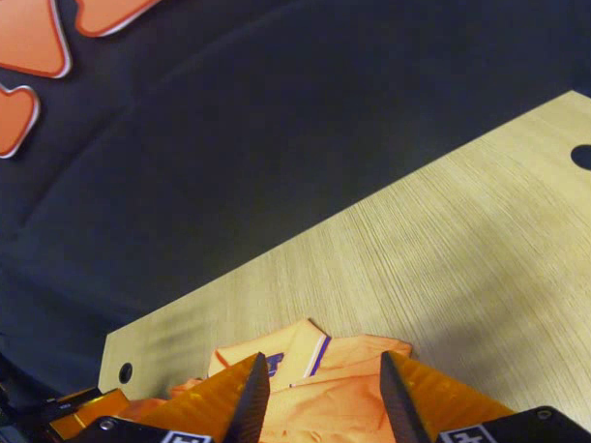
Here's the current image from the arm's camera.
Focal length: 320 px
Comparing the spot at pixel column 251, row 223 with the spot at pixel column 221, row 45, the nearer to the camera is the spot at pixel column 221, row 45.
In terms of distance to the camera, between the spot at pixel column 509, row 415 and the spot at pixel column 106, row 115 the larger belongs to the spot at pixel column 106, row 115.
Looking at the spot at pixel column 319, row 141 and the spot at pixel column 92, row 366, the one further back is the spot at pixel column 92, row 366.
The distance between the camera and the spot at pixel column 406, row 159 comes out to 0.383 m.
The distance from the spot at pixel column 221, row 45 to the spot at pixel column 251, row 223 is 0.263 m.
